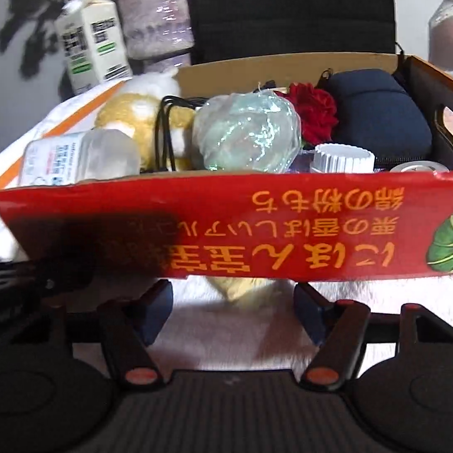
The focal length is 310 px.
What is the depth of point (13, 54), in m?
0.617
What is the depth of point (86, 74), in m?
0.387
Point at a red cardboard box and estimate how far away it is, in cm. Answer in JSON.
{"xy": [274, 230], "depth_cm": 13.0}
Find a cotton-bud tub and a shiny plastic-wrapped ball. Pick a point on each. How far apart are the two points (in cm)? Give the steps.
Cotton-bud tub: pixel (79, 158), depth ≈ 15.7 cm
Shiny plastic-wrapped ball: pixel (248, 134), depth ≈ 15.0 cm
Gap in the image plane ≈ 9.5 cm
Depth gap = 15.7 − 15.0 = 0.7 cm
Distance = √(gap in the image plane² + depth gap²) = √(9.5² + 0.7²) = 9.5 cm
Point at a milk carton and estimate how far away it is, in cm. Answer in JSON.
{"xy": [94, 39], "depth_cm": 35.5}
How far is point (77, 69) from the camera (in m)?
0.387
